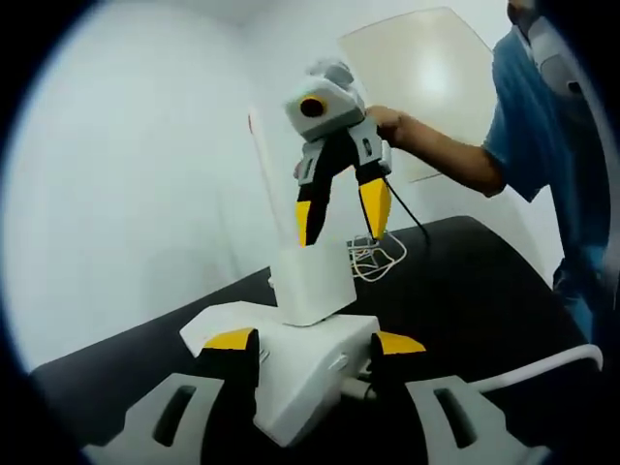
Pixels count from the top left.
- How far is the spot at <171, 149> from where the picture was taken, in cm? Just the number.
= 49.5
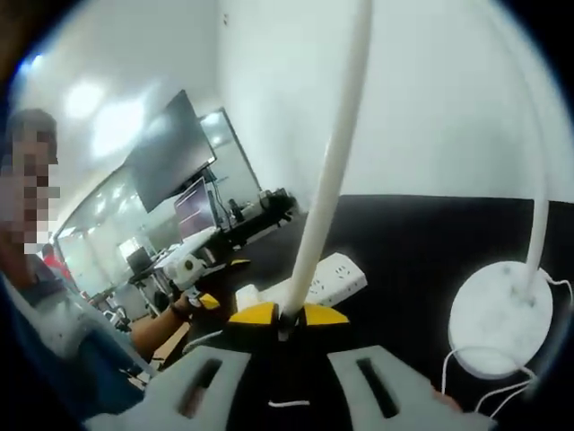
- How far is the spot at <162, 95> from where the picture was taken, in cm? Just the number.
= 161.9
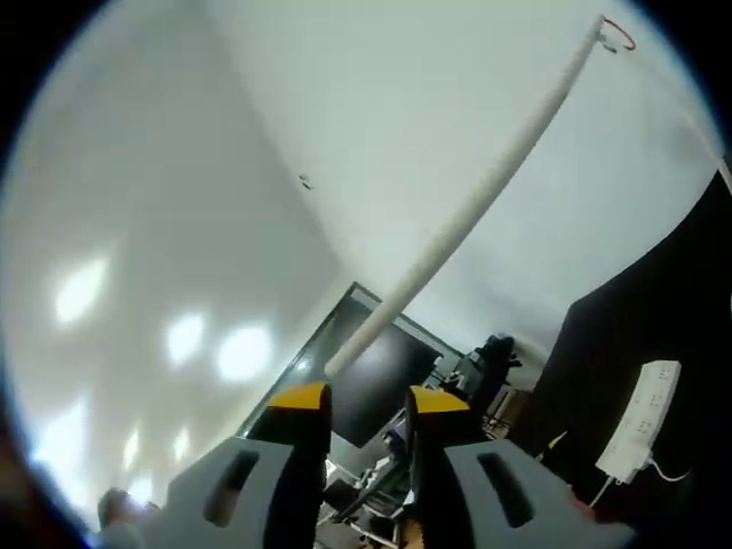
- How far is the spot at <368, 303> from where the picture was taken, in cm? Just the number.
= 295.5
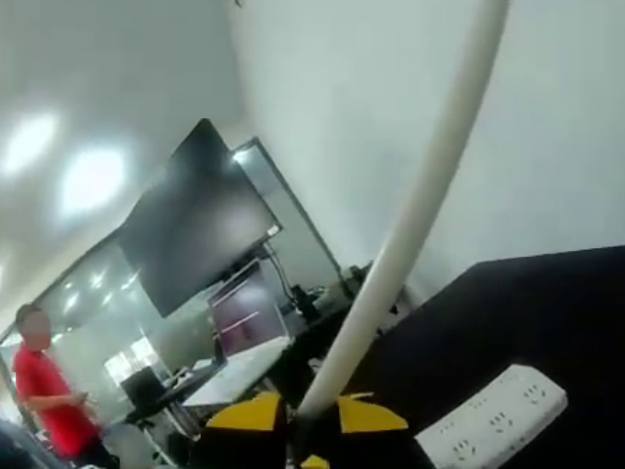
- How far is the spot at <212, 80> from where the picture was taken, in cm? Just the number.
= 192.6
